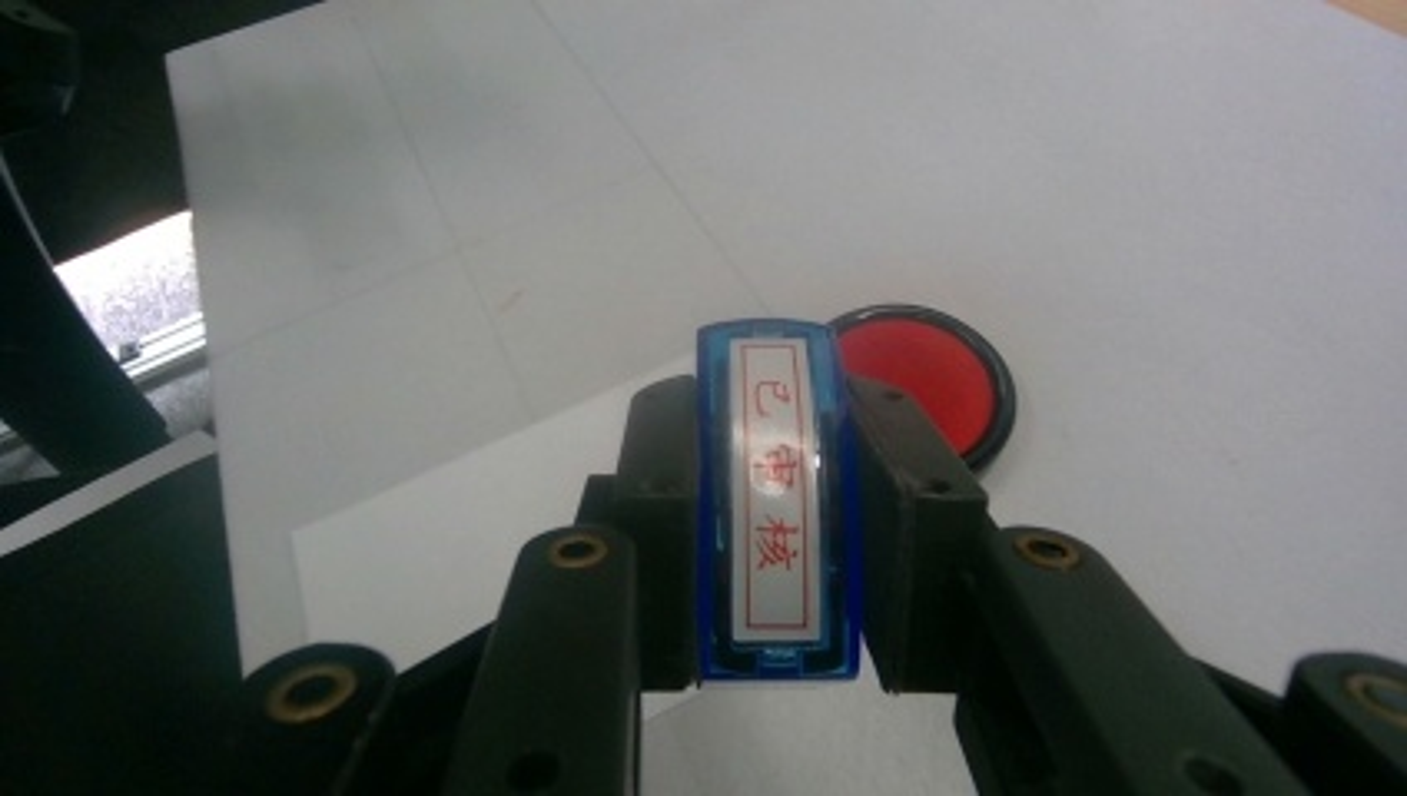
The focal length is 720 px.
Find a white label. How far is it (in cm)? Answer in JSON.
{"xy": [768, 369], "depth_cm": 9.7}
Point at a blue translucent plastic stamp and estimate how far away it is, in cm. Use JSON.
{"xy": [778, 545], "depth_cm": 8.8}
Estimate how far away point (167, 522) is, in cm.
26.9
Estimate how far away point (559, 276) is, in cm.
28.6
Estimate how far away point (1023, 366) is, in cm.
23.8
